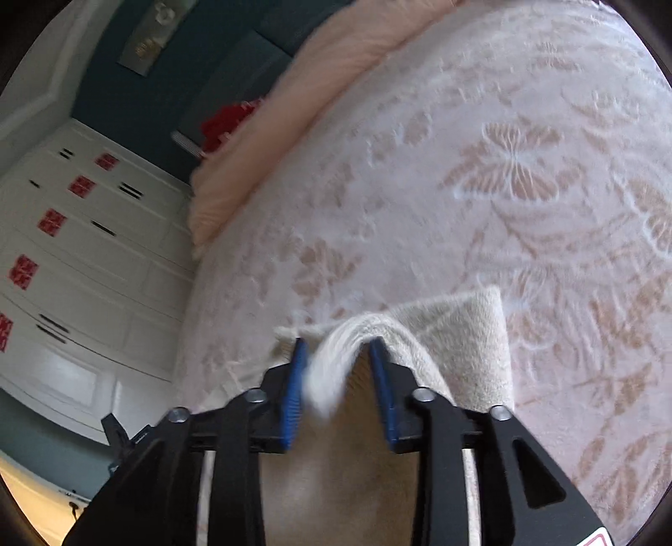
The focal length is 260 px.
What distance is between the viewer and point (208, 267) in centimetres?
87.5

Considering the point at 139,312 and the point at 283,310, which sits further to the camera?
the point at 139,312

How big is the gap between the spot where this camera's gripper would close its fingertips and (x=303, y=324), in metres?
0.194

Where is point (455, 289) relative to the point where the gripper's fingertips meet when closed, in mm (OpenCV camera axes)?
(94, -31, 67)

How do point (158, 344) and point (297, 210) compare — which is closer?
point (297, 210)

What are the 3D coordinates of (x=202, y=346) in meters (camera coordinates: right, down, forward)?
(-0.341, 0.162, 0.582)

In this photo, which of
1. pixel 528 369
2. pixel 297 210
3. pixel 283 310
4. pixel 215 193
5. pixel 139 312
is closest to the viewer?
pixel 528 369

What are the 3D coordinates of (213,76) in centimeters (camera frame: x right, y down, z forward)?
(-81.1, -135.6, 116.1)

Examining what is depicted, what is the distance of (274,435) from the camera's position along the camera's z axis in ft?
0.212

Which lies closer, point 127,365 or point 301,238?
point 301,238

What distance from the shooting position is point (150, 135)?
1.438 meters

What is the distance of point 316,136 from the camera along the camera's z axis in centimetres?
65.0

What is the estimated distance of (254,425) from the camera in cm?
6.8

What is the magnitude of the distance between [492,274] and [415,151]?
213 mm

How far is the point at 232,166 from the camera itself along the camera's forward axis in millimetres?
845

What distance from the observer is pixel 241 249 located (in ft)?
2.115

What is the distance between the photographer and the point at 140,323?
3.839 feet

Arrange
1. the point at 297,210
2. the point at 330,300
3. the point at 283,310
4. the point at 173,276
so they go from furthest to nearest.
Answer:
1. the point at 173,276
2. the point at 297,210
3. the point at 283,310
4. the point at 330,300

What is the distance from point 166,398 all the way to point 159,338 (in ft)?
1.166

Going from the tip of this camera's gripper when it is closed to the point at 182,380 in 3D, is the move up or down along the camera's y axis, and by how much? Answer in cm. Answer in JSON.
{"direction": "down", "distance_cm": 24.8}

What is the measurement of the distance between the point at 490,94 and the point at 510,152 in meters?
0.143

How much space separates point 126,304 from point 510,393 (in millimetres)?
1682

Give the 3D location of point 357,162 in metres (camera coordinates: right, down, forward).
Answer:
(0.034, -0.202, 0.403)

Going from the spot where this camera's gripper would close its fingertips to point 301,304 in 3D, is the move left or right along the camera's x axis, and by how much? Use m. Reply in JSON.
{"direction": "left", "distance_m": 0.048}

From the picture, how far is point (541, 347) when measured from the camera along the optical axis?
12.8 centimetres

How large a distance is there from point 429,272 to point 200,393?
0.539 meters

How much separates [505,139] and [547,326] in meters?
0.201
